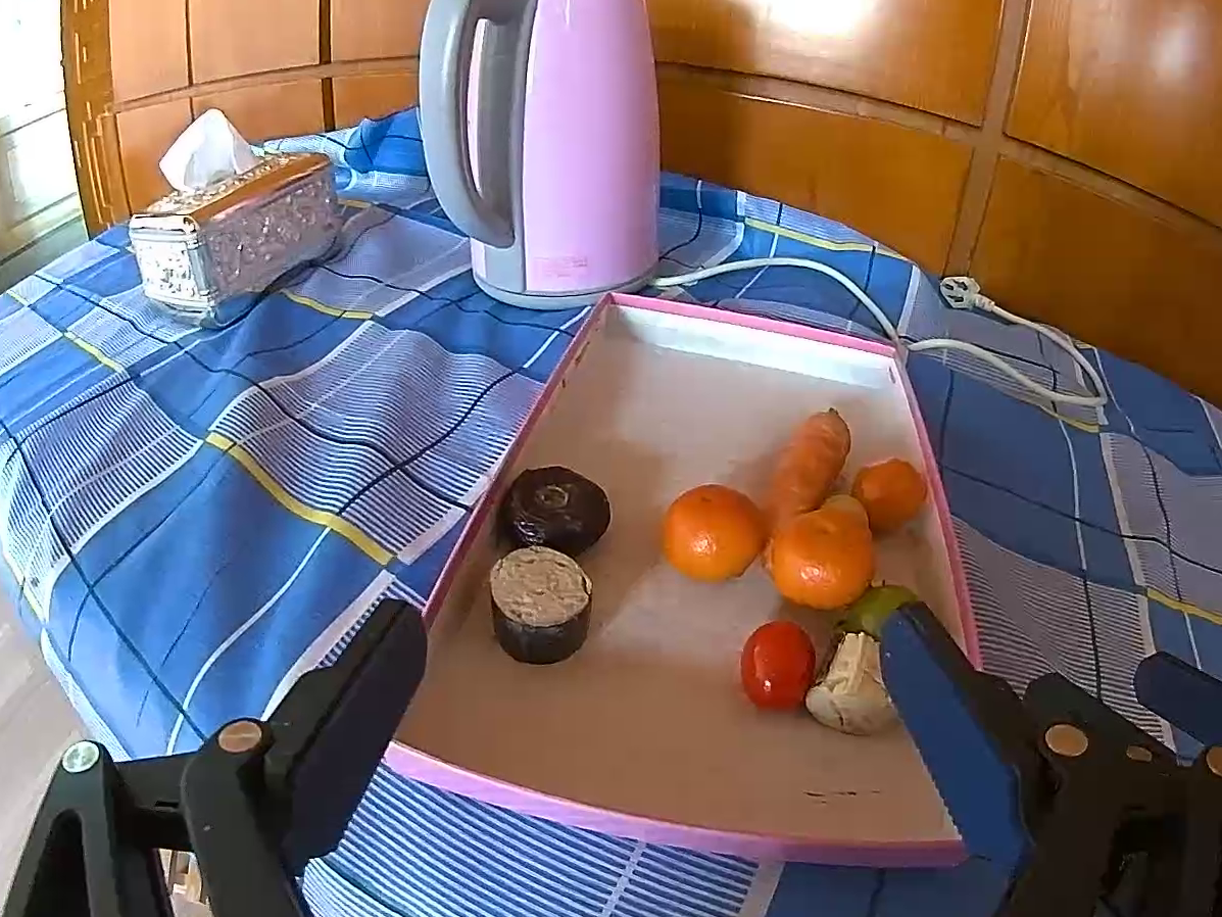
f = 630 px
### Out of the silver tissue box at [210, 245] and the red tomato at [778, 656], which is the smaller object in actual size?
the red tomato

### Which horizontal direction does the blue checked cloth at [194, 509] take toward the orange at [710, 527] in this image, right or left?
right

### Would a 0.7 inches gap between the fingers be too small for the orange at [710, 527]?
yes

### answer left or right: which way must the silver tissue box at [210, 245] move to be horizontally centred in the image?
right

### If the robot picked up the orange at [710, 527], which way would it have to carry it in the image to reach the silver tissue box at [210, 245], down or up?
up

